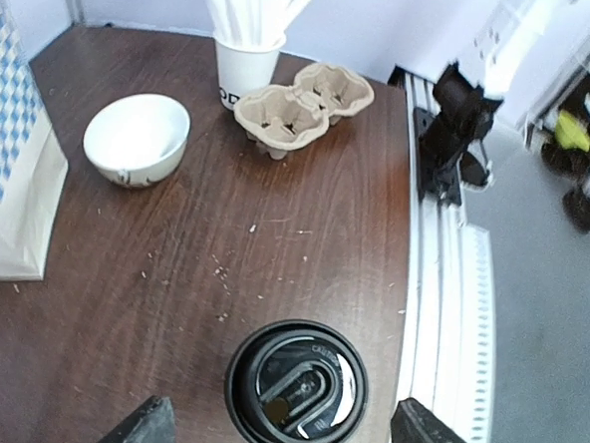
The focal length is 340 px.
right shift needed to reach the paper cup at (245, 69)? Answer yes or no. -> No.
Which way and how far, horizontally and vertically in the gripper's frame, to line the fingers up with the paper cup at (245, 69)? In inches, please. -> Left: 1.8 inches, up: 5.1 inches.
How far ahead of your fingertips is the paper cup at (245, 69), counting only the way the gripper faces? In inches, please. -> Approx. 14.2 inches.
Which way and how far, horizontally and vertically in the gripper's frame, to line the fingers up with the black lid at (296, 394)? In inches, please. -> Right: 0.3 inches, down: 2.5 inches.
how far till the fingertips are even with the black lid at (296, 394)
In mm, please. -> Approx. 62 millimeters.
